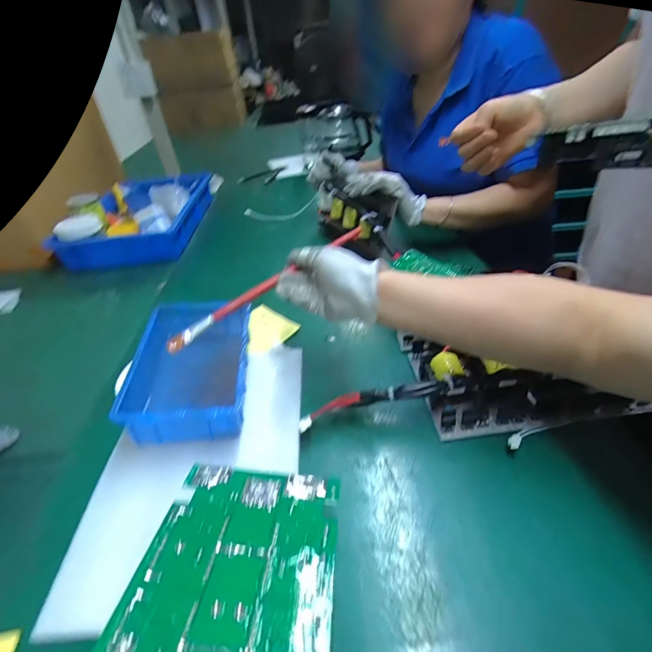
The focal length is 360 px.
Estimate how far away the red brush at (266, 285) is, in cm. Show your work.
Edge pixels: (167, 348), (361, 227)
Real size parallel to the image plane ≈ 26.0 cm
Apparent size = sqrt((361 - 167)^2 + (348 - 227)^2) = 229 px
Distance from the camera = focal length * real size / apparent size = 360 * 26.0 / 229 = 40.9 cm
